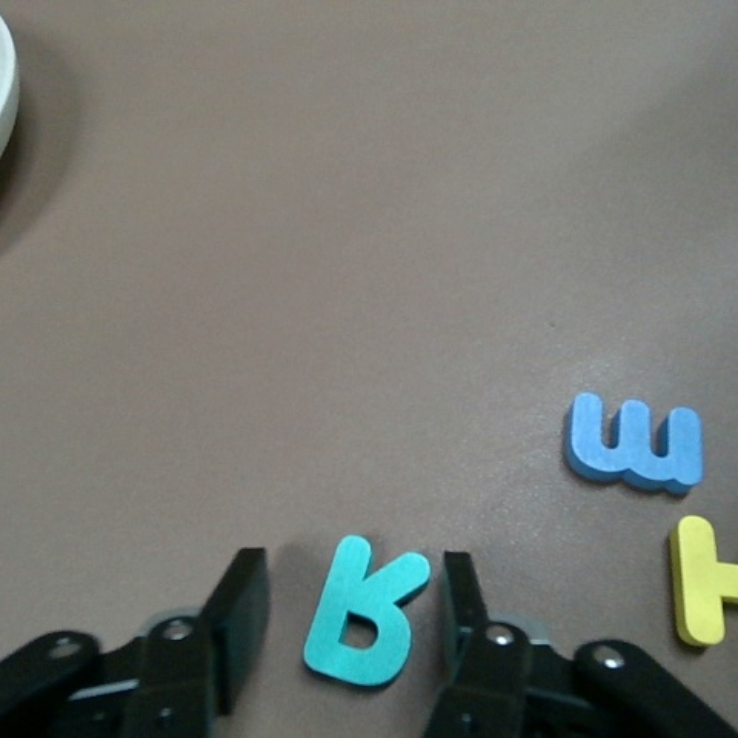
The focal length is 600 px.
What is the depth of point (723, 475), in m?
0.170
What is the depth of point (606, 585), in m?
0.158
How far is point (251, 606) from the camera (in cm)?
14.8
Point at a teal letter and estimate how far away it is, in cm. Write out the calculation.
Location: (372, 598)
Opposite edges: (346, 681), (382, 567)
Size in the image = √((382 − 346)² + (681 − 567)²) = 120 px
Physical size ≈ 2.9 cm
Distance from the camera = focal length × physical size ÷ size in the image = 600 × 2.9 ÷ 120 = 14.5 cm
